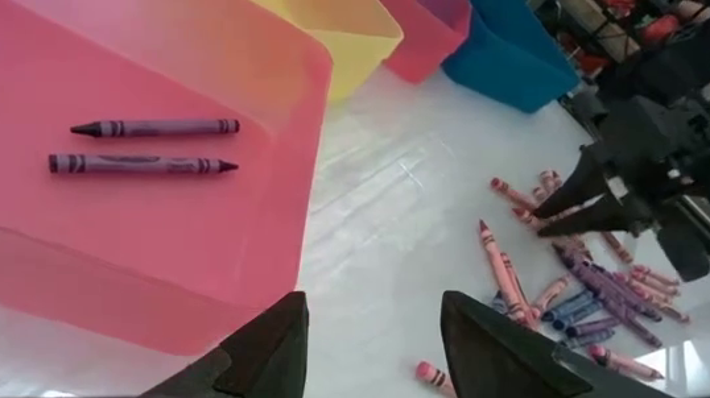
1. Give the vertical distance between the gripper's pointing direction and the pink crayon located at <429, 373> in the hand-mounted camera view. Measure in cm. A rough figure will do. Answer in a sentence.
From the hand camera's perspective, the pink crayon located at <429, 373> is offset from the gripper centerline by 10 centimetres down.
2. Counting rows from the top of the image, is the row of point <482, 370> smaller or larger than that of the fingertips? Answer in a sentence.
The row number is larger for point <482, 370>.
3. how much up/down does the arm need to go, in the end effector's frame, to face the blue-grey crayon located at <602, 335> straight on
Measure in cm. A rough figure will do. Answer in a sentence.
The gripper's vertical error to the blue-grey crayon located at <602, 335>, expressed in its own frame, is 15 centimetres down.
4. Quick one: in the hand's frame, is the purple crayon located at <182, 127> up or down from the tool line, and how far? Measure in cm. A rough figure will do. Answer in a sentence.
For the arm to point straight at the purple crayon located at <182, 127>, its up/down shift in the gripper's own frame is 3 centimetres up.
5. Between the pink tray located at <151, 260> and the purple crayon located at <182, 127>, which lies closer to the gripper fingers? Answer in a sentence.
Of the purple crayon located at <182, 127> and the pink tray located at <151, 260>, the fingertips are closer to the pink tray.
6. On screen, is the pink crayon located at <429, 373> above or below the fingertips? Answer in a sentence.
The pink crayon located at <429, 373> appears below the fingertips in the 2D image.
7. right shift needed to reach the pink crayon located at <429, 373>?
Yes.
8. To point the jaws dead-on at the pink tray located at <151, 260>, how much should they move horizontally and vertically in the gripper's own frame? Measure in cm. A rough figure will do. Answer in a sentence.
The in-plane displacement from the gripper axis to the pink tray located at <151, 260> amounts to 10 centimetres left and 2 centimetres down.
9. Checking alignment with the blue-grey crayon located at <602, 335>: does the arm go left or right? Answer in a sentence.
Compared with the jaws, the blue-grey crayon located at <602, 335> is off to the right.
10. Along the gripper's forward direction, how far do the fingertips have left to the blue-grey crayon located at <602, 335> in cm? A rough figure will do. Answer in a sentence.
In the pointing direction, the distance still to close between the jaws and the blue-grey crayon located at <602, 335> is 22 centimetres.
